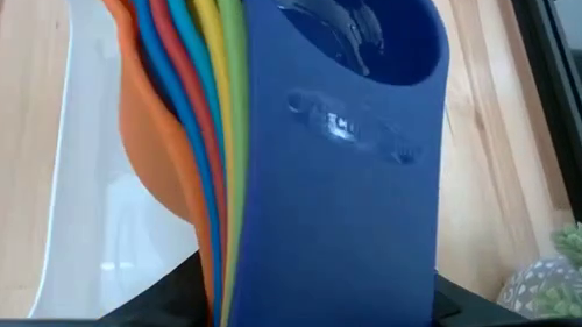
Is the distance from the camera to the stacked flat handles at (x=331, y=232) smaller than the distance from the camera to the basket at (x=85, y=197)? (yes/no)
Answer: Yes.
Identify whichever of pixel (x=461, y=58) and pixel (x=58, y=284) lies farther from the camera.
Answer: pixel (x=461, y=58)
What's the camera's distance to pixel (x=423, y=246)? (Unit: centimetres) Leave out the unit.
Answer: 6.7
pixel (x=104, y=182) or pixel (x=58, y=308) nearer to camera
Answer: pixel (x=58, y=308)
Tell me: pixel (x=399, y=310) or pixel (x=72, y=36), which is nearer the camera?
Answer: pixel (x=399, y=310)
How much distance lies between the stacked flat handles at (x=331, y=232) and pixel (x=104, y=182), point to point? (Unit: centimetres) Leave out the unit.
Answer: 18.1
